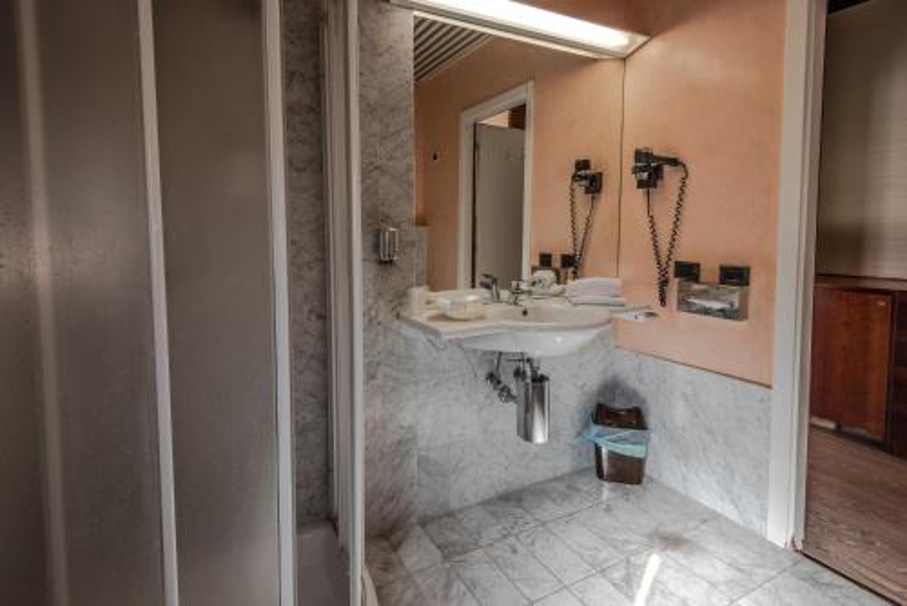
estimated depth of the sink drain pipe at (525, 398) (feet)	5.9
camera depth of the trash bin (feet)	6.7
the blue plastic bag liner distance from lens (feet)	6.7
closer to viewer the point at (140, 420) vs the folded white towel at (594, 287)	point at (140, 420)
closest to lens, the point at (617, 374) or the point at (429, 463)	point at (429, 463)
sensor-to-point at (842, 389) distance (feet)	8.3
estimated 3D distance, the folded white towel at (594, 287) to the sink drain pipe at (525, 398) (feet)	1.4
